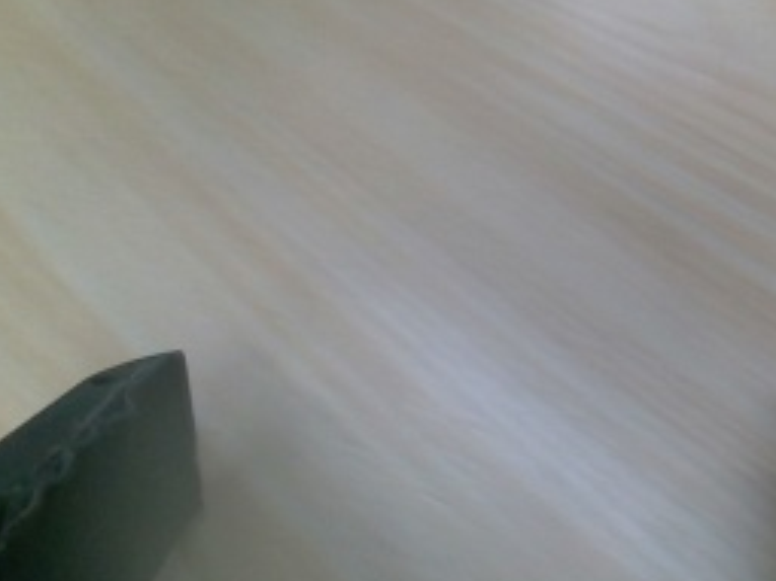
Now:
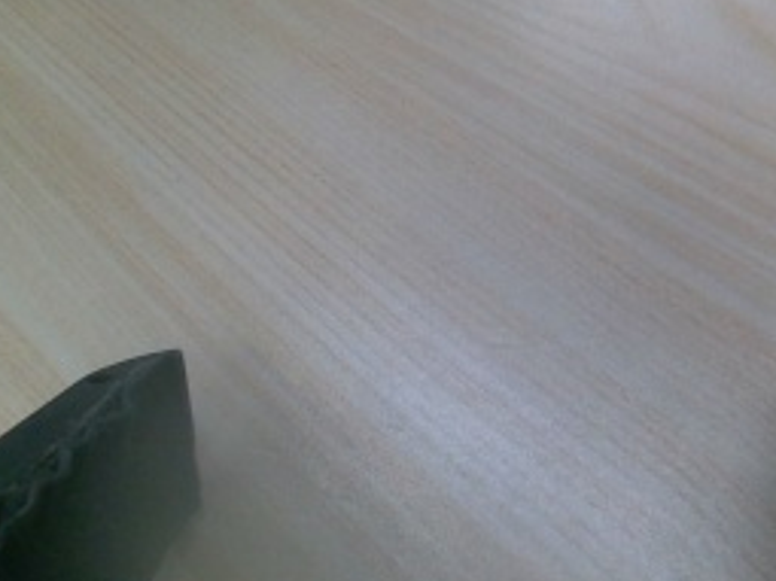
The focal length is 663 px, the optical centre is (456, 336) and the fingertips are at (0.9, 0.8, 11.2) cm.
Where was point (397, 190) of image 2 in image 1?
[466, 186]
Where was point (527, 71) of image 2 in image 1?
[596, 72]
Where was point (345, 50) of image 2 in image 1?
[414, 49]
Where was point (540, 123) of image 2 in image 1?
[608, 123]
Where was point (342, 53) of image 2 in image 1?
[411, 52]
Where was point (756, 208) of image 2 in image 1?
out of view
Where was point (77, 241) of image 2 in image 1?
[153, 234]
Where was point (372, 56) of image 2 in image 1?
[441, 56]
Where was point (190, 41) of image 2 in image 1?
[260, 39]
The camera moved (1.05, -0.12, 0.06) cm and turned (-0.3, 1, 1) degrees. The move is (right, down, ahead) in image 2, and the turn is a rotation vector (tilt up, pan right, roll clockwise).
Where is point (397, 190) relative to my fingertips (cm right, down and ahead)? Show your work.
Same point in image 1: (466, 186)
Lens distortion: small
Corrected for the turn = (466, 186) rotated by (0.3, -1, -1) degrees = (452, 182)
Disparity in x = 452 - 397 = 55 px
Pixels from centre = 452 - 456 = -4 px
Depth = (focal length * move right - pixels from centre * move ahead) / disparity = (663 * 1.05 - (-4) * 0.06) / 55 = (696.15 - (-0.24)) / 55 = 696.39 / 55 = 12.7 cm
Right of the camera = (x - centre x) * depth / focal length = (397 - 456) * 12.7 / 663 = -1.1 cm
Down from the camera = (y - centre y) * depth / focal length = (190 - 336) * 12.7 / 663 = -2.8 cm
Offset = (right, down, depth) - fingertips = (-1.1, -2.8, 12.7) - (0.9, 0.8, 11.2) = (-2.0, -3.6, 1.5) cm
Between the fingers? no
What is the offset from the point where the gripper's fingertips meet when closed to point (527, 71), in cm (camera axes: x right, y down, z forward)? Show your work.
Same point in image 1: (596, 72)
Lens distortion: small
Corrected for the turn = (596, 72) rotated by (0.3, -1, -1) degrees = (580, 67)
Disparity in x = 580 - 527 = 53 px
Pixels from centre = 580 - 456 = 124 px
Depth = (focal length * move right - pixels from centre * move ahead) / disparity = (663 * 1.05 - 124 * 0.06) / 53 = (696.15 - 7.44) / 53 = 688.71 / 53 = 13.0 cm
Right of the camera = (x - centre x) * depth / focal length = (527 - 456) * 13.0 / 663 = 1.4 cm
Down from the camera = (y - centre y) * depth / focal length = (71 - 336) * 13.0 / 663 = -5.2 cm
Offset = (right, down, depth) - fingertips = (1.4, -5.2, 13.0) - (0.9, 0.8, 11.2) = (0.5, -6.0, 1.8) cm
Between the fingers? no
